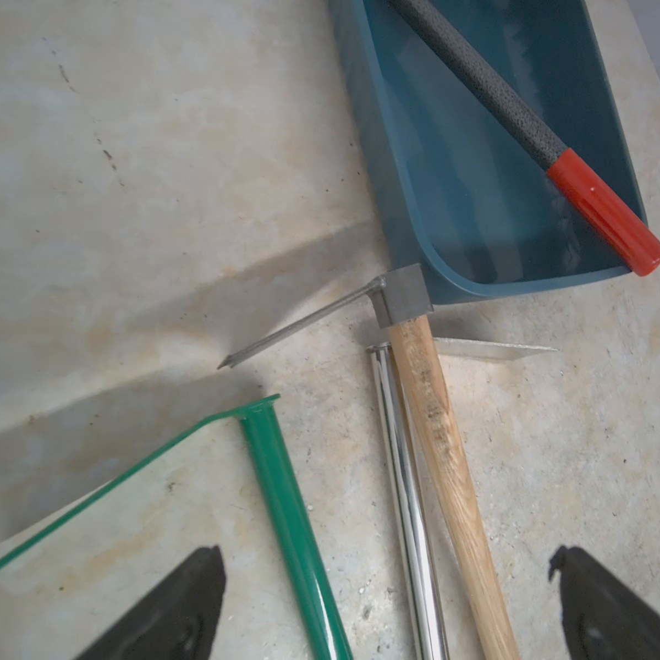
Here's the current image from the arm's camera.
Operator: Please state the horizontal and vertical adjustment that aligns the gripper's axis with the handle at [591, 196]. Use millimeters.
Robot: Move the gripper 163 mm to the right and 58 mm up.
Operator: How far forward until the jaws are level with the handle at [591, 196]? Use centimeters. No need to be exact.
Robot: Roughly 24 cm.
